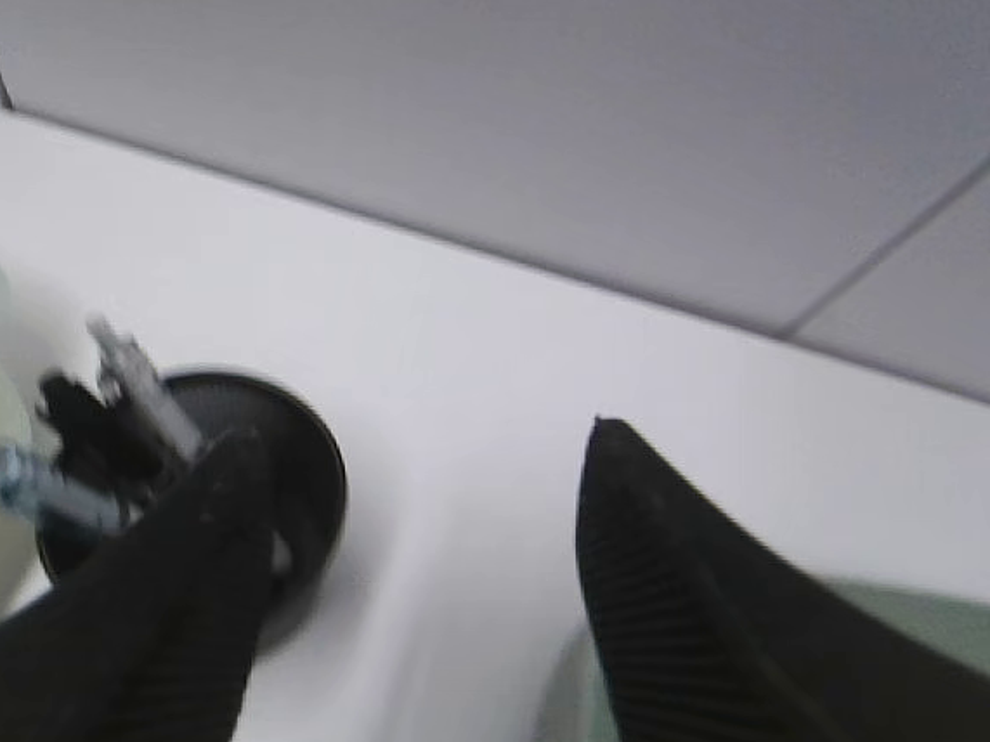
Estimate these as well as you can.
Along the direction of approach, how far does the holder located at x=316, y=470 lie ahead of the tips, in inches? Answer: 4 in or so.
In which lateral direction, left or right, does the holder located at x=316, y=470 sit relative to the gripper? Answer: I'd say left.
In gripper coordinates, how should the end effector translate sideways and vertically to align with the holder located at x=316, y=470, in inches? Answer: Move 1 in left and 3 in down.
